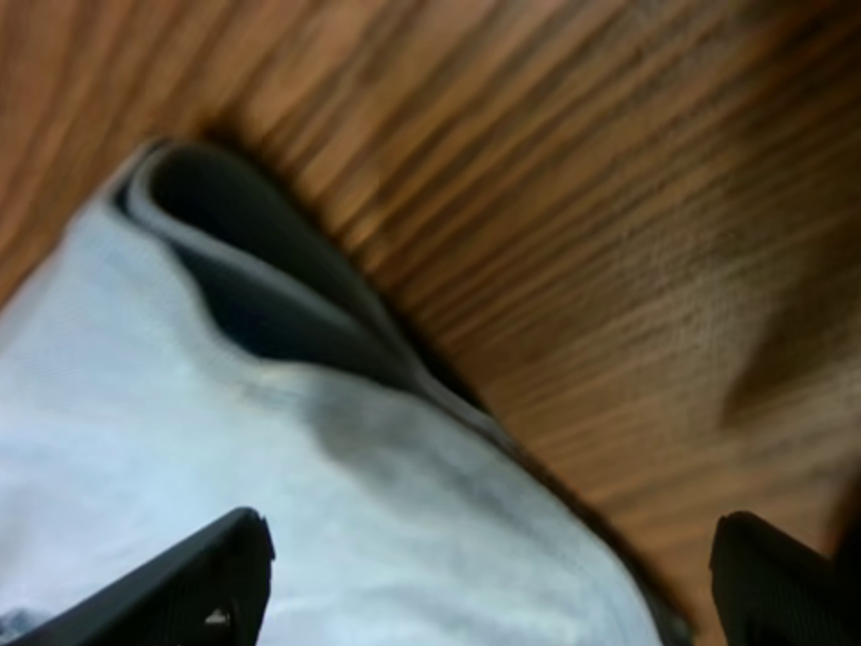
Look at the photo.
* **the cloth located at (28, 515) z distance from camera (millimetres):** 225
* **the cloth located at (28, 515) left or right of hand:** left
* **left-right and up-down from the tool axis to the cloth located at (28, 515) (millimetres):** left by 178 / down by 89
